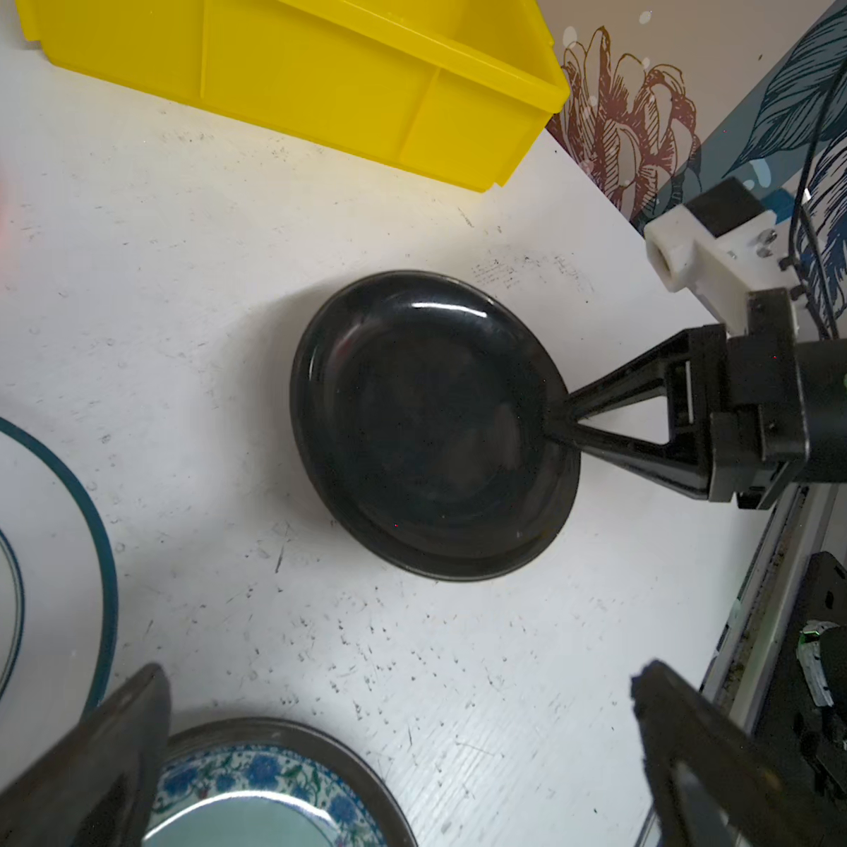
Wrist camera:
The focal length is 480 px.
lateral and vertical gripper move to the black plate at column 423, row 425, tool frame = 1.3 cm to the right, then 3.7 cm down
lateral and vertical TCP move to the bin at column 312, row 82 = 6.0 cm to the left, then 13.1 cm up
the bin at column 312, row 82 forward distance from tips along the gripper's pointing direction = 32.5 cm
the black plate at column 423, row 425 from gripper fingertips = 17.6 cm
